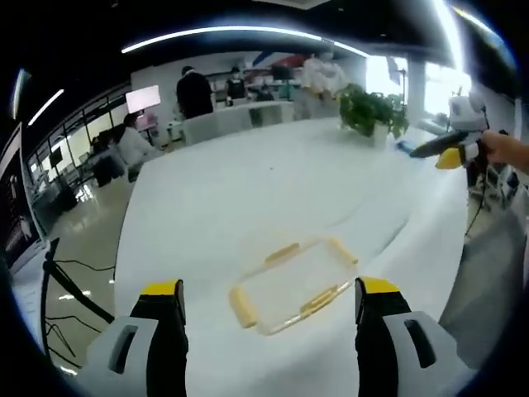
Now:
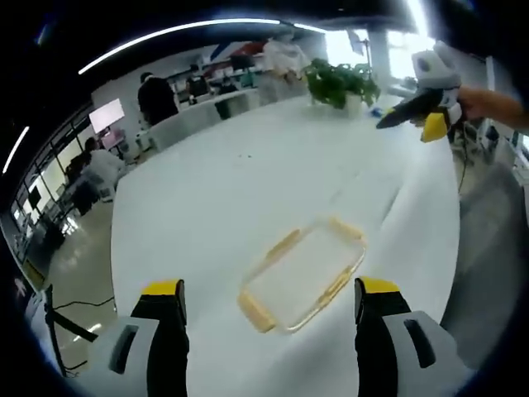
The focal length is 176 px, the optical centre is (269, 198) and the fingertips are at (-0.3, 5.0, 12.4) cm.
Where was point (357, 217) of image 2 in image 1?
[357, 243]
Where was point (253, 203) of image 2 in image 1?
[264, 211]
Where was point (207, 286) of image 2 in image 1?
[204, 277]
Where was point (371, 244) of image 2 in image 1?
[365, 270]
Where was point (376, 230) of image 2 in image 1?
[373, 257]
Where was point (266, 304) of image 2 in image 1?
[254, 303]
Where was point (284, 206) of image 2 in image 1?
[292, 220]
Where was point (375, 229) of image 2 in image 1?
[372, 257]
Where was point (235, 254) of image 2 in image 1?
[237, 254]
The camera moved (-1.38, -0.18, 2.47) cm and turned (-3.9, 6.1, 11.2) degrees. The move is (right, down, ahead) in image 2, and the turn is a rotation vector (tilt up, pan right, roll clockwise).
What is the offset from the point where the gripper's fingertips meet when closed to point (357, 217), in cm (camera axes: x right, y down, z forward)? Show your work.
In image 1: (357, 243)
Lens distortion: too large to triangulate
Depth by eye ≈ 28.5 cm
Right of the camera ≈ 15.7 cm
Down from the camera ≈ 3.4 cm
Offset = (right, down, depth) - fingertips = (15.7, 3.4, 28.5) - (-0.3, 5.0, 12.4) = (16.0, -1.6, 16.1) cm
Is that point where the fingertips would close? no
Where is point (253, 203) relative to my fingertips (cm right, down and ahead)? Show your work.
In image 1: (264, 211)
Lens distortion: small
With the camera's turn undone = (264, 211) rotated by (3.9, -6.1, -11.2) degrees = (247, 202)
Parallax in x = 247 - 253 = -6 px, too small to triangulate
Depth by eye ≈ 36.3 cm
Right of the camera ≈ -3.4 cm
Down from the camera ≈ 0.9 cm
Offset = (right, down, depth) - fingertips = (-3.4, 0.9, 36.3) - (-0.3, 5.0, 12.4) = (-3.1, -4.1, 23.9) cm
Is that point where the fingertips would close? no
